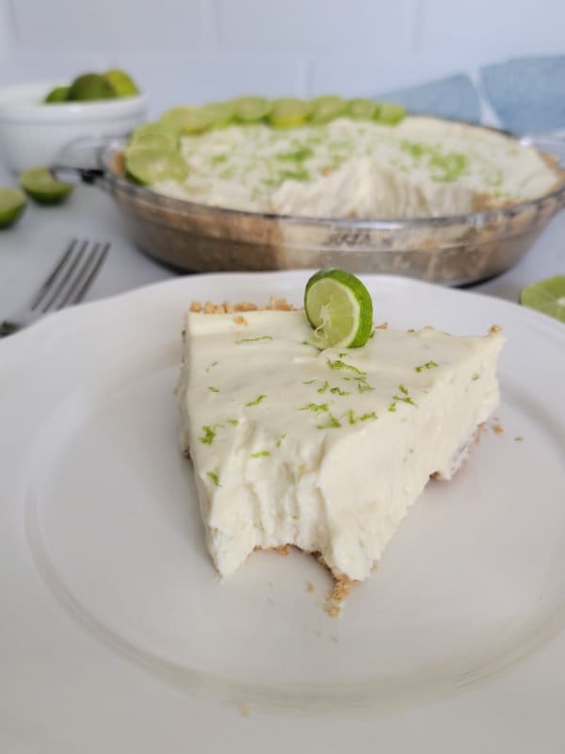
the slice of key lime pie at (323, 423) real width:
93 millimetres.
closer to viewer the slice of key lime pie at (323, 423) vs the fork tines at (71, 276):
The slice of key lime pie.
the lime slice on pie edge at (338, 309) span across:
29 millimetres.
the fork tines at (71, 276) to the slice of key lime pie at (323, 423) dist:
196 millimetres.
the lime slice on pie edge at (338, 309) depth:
359 millimetres.
